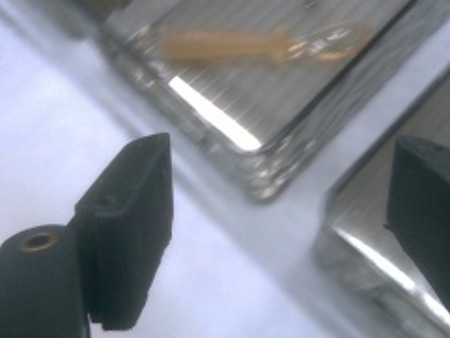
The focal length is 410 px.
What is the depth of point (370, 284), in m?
0.171
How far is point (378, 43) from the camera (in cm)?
17.6
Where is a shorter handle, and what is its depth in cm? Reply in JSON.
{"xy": [182, 45], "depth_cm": 25.8}
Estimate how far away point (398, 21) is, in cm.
17.9
